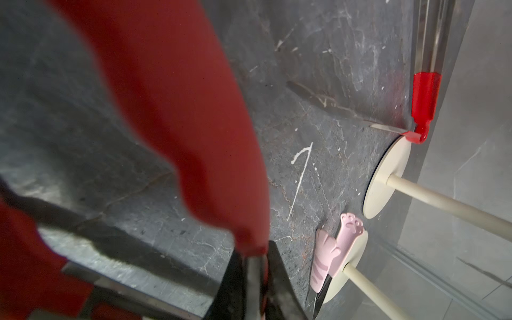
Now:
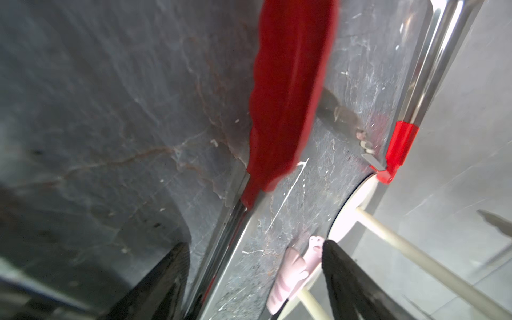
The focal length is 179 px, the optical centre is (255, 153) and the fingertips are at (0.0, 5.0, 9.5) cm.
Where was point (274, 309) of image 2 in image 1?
[317, 287]
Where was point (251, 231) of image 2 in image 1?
[271, 221]
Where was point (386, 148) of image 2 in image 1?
[410, 106]
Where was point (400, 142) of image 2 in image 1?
[424, 96]
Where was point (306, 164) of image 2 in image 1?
[312, 149]
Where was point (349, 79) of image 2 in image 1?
[335, 55]
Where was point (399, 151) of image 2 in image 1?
[425, 105]
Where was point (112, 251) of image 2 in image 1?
[154, 257]
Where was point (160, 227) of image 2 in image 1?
[186, 233]
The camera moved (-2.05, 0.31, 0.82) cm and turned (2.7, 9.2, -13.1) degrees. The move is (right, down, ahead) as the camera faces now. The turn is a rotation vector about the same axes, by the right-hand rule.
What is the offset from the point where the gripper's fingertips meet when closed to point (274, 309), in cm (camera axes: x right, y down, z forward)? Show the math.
Match in image 1: (317, 287)
Lens distortion: small, but non-square pixels can throw off triangulation
Estimated depth ≈ 21.8 cm
Right of the camera ≈ 2.3 cm
Down from the camera ≈ 17.9 cm
From the fingertips = (right, down, depth) − fingertips = (2.3, 17.9, 21.8) − (0.0, 5.0, 9.5) = (2.3, 12.9, 12.3) cm
If I closed now, would that point be between the fingertips? no
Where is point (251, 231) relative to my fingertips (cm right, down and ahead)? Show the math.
Match in image 1: (271, 221)
Lens distortion: small
With the camera's turn undone = (271, 221) rotated by (-2.7, -9.2, 13.1) degrees = (225, 230)
Parallax in x = 225 − 251 = -26 px
Pixels from centre = 225 − 255 = -30 px
Depth = (focal length × move right − pixels from centre × move ahead) / parallax = (179 × (-2.05) − (-30) × 0.82) / (-26) = (-366.95 − (-24.6)) / (-26) = -342.35 / (-26) = 13.2 cm
Right of the camera ≈ -0.3 cm
Down from the camera ≈ 5.4 cm
From the fingertips = (right, down, depth) − fingertips = (-0.3, 5.4, 13.2) − (0.0, 5.0, 9.5) = (-0.3, 0.4, 3.7) cm
If I closed now, would that point be between the fingertips? no
